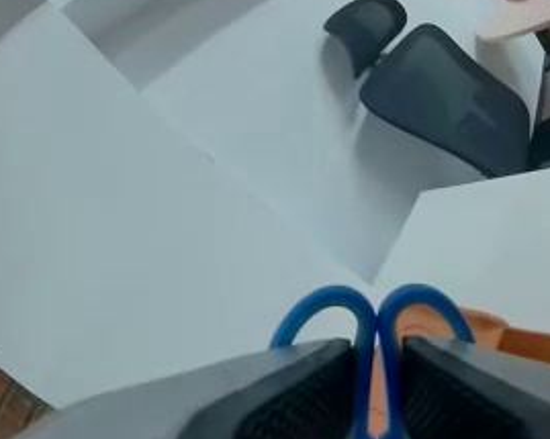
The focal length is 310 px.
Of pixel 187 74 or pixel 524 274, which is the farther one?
pixel 187 74

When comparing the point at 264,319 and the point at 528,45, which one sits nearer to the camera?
the point at 264,319

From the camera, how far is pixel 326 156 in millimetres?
766

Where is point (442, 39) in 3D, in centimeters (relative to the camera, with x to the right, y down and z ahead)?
(53.5, -62.0, 82.7)

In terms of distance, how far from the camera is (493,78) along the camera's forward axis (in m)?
0.80

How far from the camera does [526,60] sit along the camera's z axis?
1299 millimetres

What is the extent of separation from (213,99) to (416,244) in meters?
0.53

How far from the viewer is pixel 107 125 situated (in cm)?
42.7

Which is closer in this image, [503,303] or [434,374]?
[434,374]

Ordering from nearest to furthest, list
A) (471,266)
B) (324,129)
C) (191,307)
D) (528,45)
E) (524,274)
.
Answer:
(524,274) → (471,266) → (191,307) → (324,129) → (528,45)

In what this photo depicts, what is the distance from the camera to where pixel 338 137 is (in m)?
0.78

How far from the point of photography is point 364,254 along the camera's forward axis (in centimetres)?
79.0

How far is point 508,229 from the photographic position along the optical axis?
356 millimetres

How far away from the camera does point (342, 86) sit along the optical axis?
80.1 centimetres

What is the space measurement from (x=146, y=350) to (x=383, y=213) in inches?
25.64

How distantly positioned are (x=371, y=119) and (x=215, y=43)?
46.4 centimetres

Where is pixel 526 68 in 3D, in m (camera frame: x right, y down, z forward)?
(1.441, -0.914, 1.275)

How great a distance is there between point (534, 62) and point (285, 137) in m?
1.86

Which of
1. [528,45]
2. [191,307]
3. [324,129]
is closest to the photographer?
[191,307]

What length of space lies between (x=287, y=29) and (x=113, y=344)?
2.575 feet

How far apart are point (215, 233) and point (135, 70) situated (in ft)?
1.34

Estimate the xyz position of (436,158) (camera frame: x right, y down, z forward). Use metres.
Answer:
(0.538, -0.208, 0.924)

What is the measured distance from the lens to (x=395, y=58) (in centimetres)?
77.9
